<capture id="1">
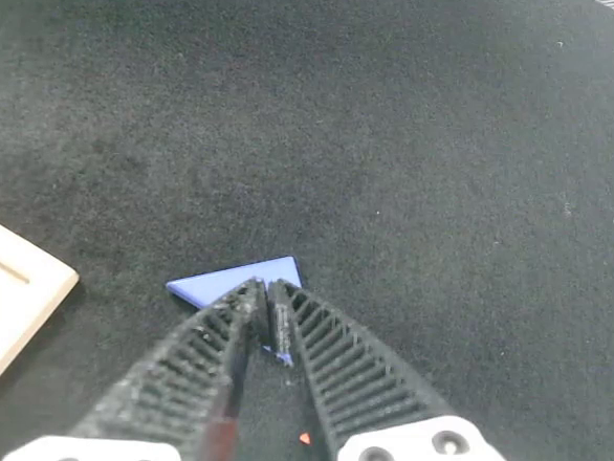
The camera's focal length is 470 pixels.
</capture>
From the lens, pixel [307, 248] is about 0.196m away.
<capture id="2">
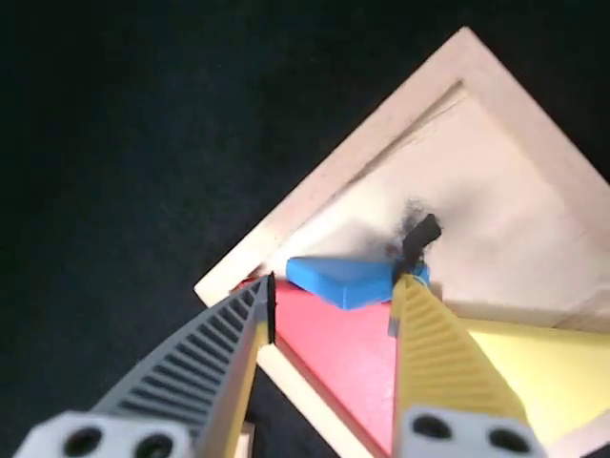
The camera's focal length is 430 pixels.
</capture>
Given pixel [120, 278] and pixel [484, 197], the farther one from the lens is pixel [120, 278].
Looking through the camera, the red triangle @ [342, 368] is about 0.145m away.
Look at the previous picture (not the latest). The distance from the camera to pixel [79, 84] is 0.202m.
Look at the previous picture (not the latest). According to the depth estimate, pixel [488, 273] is 0.211m from the camera.
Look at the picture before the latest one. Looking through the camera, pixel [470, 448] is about 0.078m away.
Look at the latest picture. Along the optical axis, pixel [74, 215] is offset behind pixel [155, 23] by 0.024m.
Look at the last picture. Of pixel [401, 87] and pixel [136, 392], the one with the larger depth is pixel [401, 87].
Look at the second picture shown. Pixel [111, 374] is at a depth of 0.175m.
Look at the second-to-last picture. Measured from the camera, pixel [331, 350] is 0.104m away.
